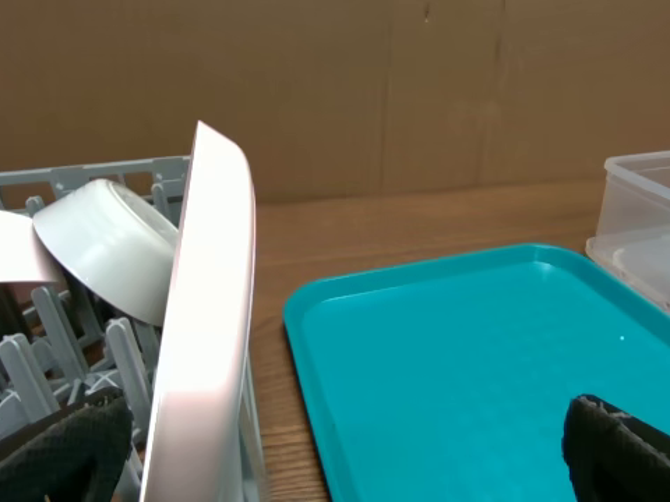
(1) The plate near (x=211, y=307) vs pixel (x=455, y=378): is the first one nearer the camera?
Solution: yes
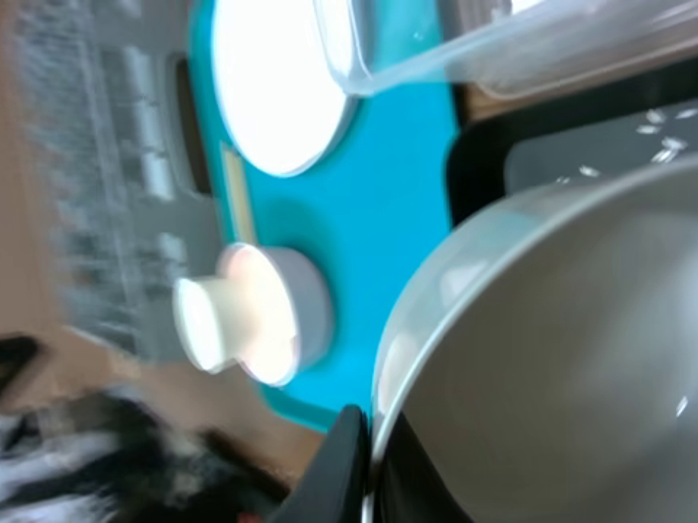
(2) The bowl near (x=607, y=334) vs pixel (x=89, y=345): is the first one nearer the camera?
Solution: yes
